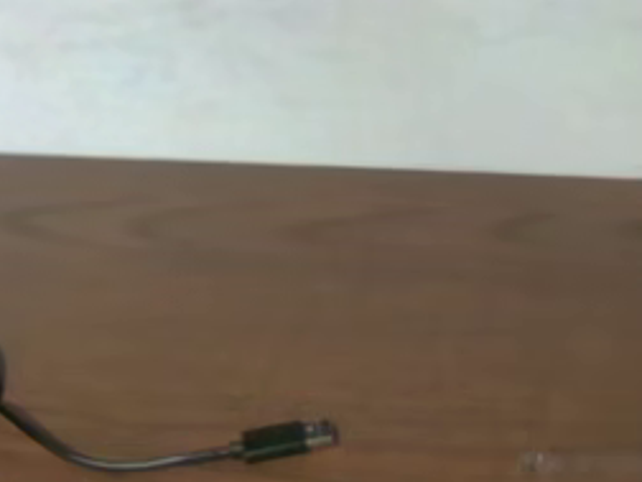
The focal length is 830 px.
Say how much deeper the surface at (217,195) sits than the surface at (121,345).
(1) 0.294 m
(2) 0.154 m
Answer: (2) 0.154 m
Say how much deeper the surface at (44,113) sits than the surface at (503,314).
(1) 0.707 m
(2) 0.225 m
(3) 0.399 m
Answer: (2) 0.225 m
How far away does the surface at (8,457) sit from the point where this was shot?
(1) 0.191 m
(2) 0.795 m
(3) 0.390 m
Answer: (3) 0.390 m
